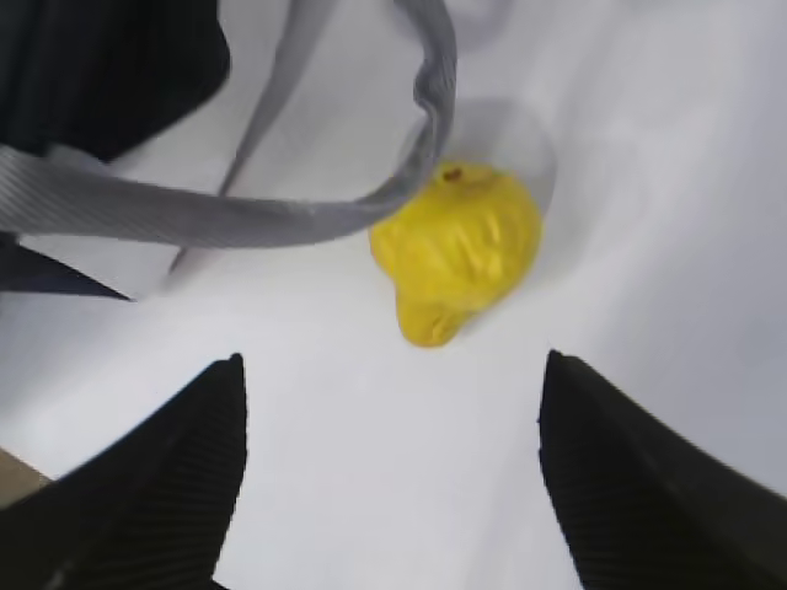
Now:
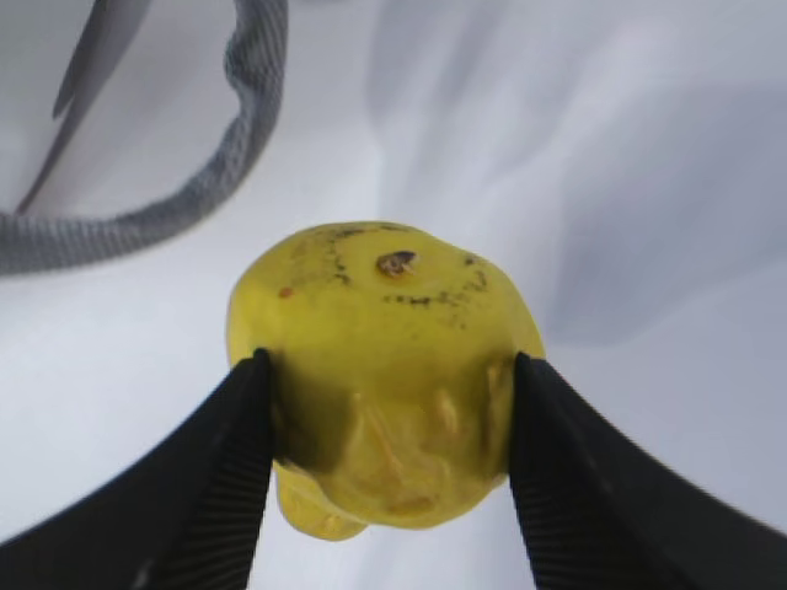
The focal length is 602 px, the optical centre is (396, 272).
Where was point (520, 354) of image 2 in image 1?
on the gripper
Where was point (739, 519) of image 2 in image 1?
on the gripper
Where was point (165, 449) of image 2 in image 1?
on the gripper
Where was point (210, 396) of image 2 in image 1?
on the gripper
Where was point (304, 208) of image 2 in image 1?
[411, 392]
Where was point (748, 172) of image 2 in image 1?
[731, 390]
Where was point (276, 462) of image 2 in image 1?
on the gripper
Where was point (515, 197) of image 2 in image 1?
hidden
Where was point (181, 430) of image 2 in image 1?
on the gripper
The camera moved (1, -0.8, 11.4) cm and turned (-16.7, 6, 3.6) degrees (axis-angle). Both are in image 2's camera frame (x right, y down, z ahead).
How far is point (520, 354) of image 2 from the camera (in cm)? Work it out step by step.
In image 1: it moves with the camera, so can't triangulate
Depth ≈ 11.6 cm
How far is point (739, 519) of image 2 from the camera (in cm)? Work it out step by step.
In image 1: it moves with the camera, so can't triangulate
Depth ≈ 6.8 cm
